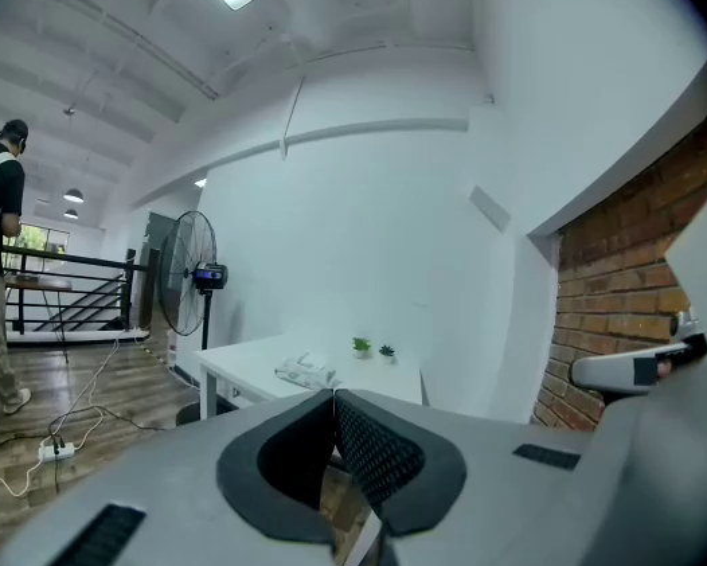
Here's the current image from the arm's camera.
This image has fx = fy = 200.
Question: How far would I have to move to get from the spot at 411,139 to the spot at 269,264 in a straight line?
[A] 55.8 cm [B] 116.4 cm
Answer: B

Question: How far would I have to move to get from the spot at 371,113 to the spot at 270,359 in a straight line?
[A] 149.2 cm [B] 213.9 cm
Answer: A

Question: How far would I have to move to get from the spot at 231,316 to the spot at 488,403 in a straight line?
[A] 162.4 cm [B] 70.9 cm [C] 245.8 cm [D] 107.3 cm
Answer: A

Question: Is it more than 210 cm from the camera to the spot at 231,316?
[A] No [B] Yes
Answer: A

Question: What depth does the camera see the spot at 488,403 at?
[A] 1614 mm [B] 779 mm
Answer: B

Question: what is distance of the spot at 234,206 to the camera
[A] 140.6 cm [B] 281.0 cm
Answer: A

